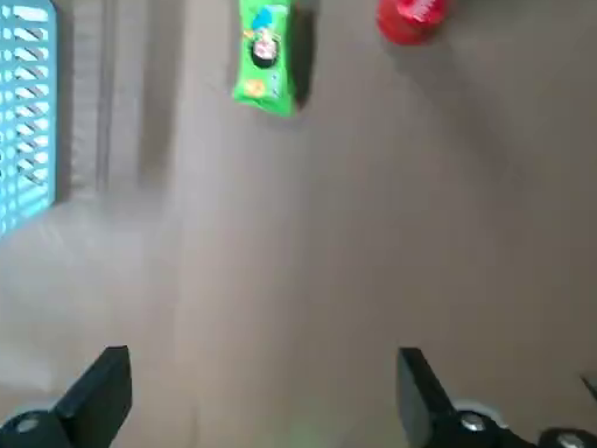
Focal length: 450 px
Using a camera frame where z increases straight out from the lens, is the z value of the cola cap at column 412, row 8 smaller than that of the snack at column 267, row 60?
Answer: yes
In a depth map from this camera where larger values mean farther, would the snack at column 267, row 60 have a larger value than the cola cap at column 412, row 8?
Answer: yes
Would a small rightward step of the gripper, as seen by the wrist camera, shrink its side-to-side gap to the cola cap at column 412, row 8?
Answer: yes
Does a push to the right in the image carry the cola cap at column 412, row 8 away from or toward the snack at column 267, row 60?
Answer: away from
